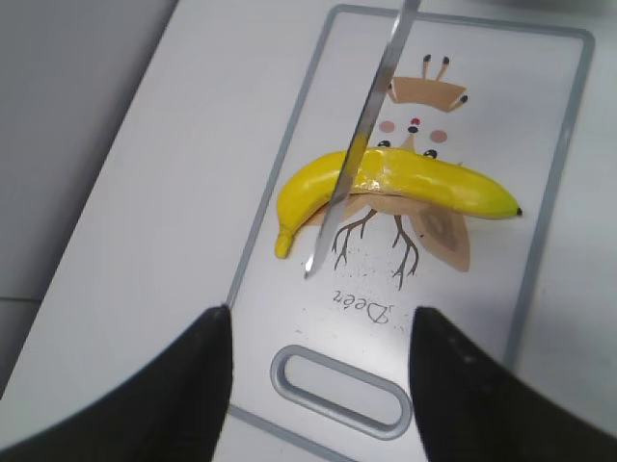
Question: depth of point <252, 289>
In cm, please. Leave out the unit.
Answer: 39.8

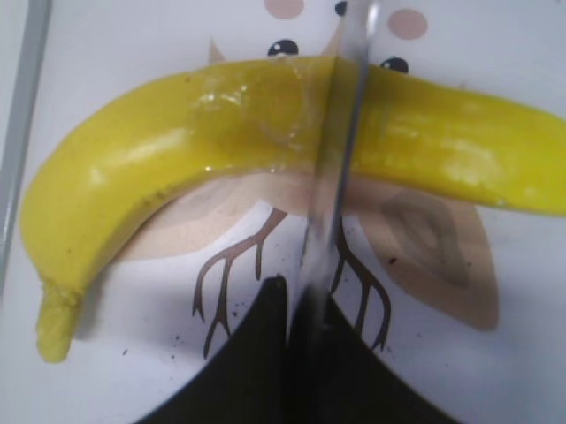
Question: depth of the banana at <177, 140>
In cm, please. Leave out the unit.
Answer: 11.7

